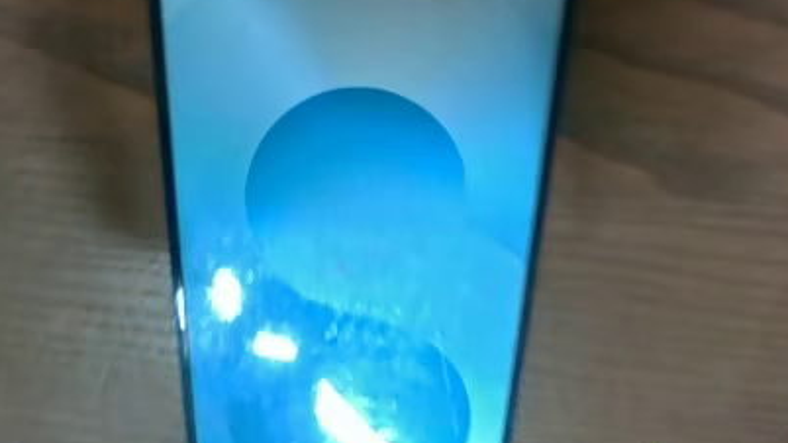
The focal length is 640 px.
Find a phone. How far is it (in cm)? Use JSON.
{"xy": [361, 44], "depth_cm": 11.8}
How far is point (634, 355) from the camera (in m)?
0.15
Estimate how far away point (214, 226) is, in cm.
13.0
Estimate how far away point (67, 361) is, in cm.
14.6
